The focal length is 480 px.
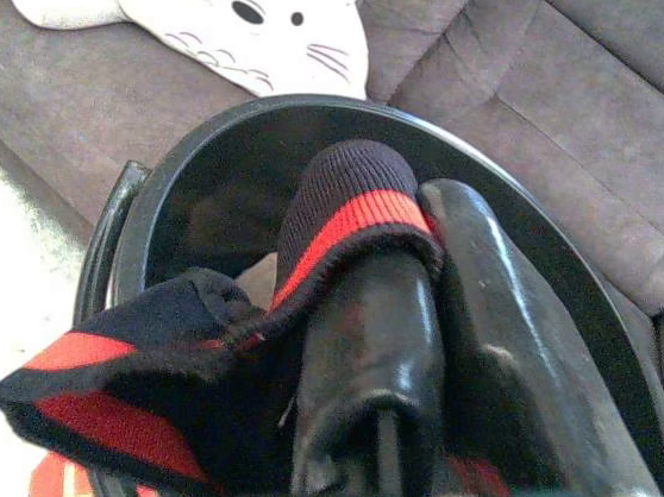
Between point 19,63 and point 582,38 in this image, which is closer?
point 19,63

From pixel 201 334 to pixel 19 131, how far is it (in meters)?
0.725

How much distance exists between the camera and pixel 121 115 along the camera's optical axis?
0.622 metres

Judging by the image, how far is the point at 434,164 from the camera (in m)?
0.301

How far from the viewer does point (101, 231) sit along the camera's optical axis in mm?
197

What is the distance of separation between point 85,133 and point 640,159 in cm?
85.4

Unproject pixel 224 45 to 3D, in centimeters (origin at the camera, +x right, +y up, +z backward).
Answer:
(-13.9, 26.3, -61.7)

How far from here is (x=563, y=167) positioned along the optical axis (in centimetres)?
82.3

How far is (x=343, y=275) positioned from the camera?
6.2 cm

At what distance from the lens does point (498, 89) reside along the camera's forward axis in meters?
0.833

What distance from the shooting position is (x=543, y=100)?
81.4 cm

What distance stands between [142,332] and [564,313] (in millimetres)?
64

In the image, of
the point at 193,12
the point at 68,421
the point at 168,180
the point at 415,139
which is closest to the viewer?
the point at 68,421

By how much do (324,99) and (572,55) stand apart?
0.688m

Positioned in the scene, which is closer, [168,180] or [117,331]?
[117,331]

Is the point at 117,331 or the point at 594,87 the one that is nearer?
the point at 117,331

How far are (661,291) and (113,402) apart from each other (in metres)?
0.976

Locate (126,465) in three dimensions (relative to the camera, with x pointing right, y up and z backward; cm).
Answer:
(-3.1, -3.3, -7.5)

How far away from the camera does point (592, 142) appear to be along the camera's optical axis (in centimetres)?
80.3

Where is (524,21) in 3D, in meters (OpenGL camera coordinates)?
(0.332, 0.392, -0.808)

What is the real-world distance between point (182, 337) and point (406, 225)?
41mm

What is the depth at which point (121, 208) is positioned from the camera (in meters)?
0.198

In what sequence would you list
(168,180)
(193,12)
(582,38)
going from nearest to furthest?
(168,180) < (193,12) < (582,38)
